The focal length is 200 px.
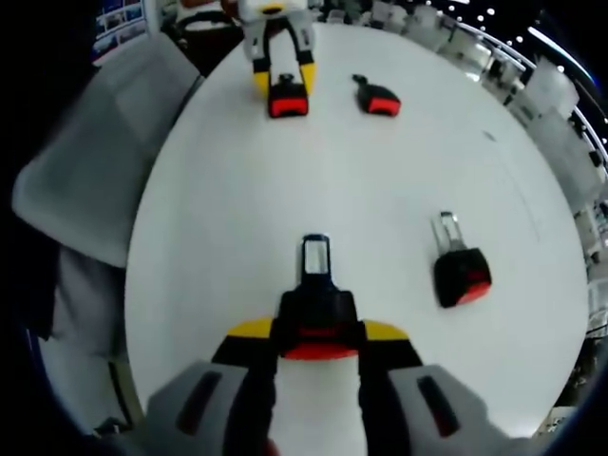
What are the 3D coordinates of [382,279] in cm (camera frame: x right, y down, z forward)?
(5.6, 3.7, 14.7)

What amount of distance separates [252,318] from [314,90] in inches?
12.54

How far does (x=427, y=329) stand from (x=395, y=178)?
14.7 centimetres

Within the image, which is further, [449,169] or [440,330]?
[449,169]

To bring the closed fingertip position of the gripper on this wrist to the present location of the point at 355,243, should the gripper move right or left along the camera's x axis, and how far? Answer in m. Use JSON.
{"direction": "right", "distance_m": 0.032}

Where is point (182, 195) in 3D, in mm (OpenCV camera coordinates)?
(-132, -38, 175)

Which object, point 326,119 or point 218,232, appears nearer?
point 218,232

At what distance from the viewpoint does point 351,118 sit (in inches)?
9.01

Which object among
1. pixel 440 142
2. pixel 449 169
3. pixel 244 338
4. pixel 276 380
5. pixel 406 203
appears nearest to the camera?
pixel 244 338

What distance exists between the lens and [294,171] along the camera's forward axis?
18.7 cm

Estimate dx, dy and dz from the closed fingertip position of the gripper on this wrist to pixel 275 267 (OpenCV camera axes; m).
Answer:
(-0.031, -0.035, 0.024)

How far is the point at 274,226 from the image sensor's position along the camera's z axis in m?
0.163

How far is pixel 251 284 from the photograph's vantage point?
14.3 cm

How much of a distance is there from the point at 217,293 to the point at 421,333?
0.165 m

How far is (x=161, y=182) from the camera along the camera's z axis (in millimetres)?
183

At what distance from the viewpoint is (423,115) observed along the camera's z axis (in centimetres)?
25.2

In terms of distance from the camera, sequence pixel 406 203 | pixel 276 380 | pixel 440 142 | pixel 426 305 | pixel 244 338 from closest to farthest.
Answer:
pixel 244 338
pixel 276 380
pixel 426 305
pixel 406 203
pixel 440 142

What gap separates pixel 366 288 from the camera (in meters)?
0.144

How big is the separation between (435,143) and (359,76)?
19.9 cm

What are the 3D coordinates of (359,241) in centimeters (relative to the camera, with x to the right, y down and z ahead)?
(3.9, 0.8, 15.9)

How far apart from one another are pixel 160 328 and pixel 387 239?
212 mm

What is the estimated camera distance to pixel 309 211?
0.556ft

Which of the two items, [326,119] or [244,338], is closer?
[244,338]

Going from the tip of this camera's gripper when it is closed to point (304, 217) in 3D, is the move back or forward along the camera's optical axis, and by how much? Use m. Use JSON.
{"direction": "forward", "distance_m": 0.042}

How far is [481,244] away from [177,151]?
0.381 metres

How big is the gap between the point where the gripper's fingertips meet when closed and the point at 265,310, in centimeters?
3.9

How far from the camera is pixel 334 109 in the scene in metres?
0.236
